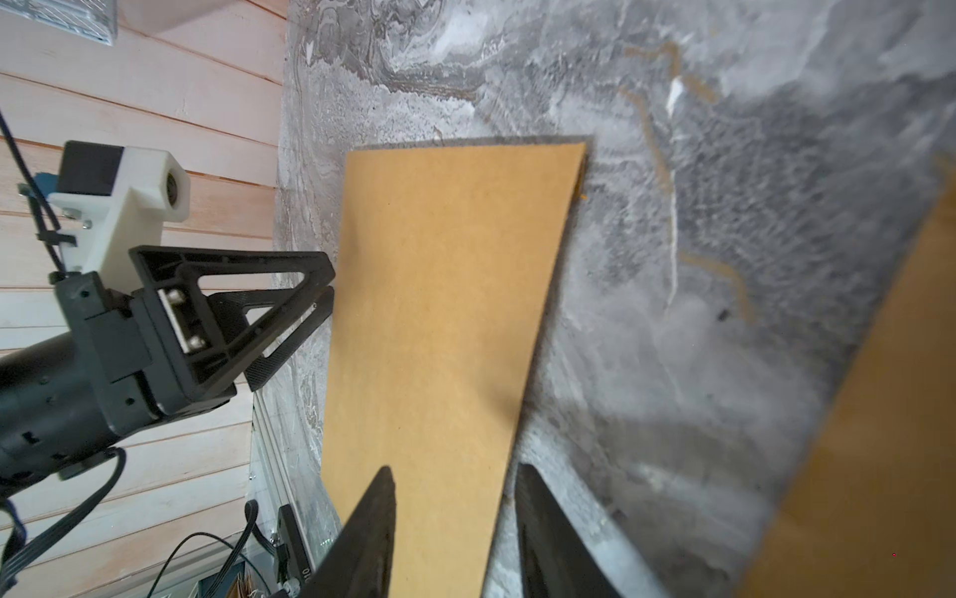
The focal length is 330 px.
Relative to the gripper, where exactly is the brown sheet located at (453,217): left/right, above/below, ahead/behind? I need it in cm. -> 0.4 to the left, 5.3 up, 7.6 forward
